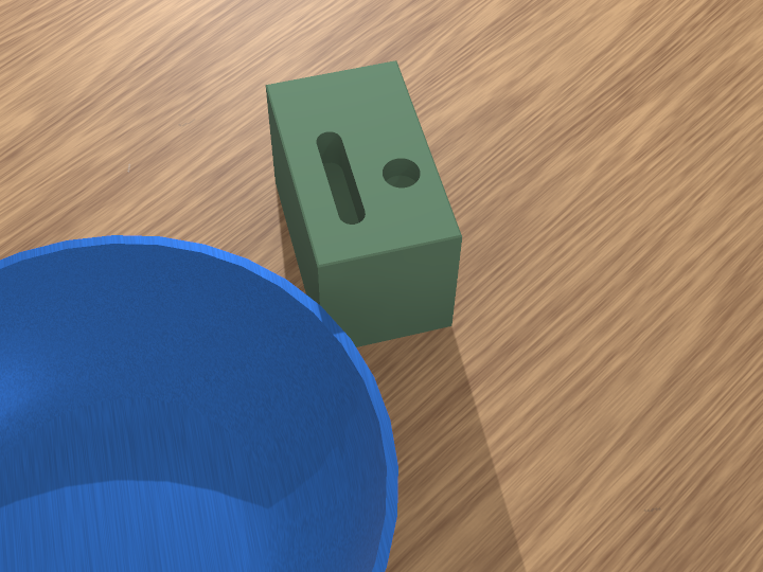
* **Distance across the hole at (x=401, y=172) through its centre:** 11mm
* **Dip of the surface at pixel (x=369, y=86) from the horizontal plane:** 0°
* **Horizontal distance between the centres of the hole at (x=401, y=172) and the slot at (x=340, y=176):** 18mm
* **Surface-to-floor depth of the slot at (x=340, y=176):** 15mm
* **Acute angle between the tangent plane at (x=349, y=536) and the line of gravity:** 38°
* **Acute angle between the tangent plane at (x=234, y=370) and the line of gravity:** 51°
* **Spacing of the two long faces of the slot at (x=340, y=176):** 8mm
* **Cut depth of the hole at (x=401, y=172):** 8mm
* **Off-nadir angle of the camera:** 33°
